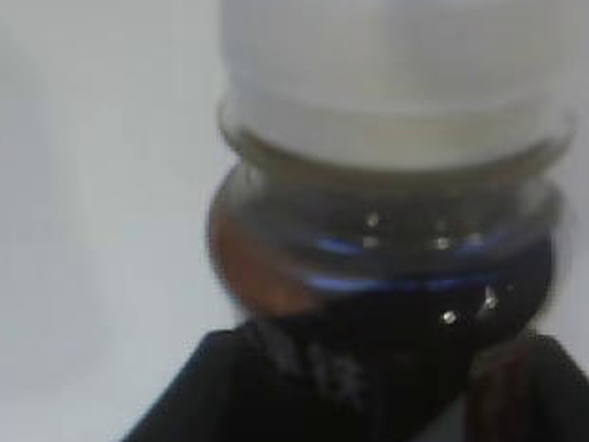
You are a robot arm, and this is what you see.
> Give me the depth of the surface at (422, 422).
Looks like 8.5 cm.
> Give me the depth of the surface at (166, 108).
Looks like 37.8 cm.
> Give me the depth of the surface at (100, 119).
Looks like 37.9 cm.
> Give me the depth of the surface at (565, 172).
Looks like 37.2 cm.
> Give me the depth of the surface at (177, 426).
Looks like 9.7 cm.
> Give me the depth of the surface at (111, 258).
Looks like 37.7 cm.
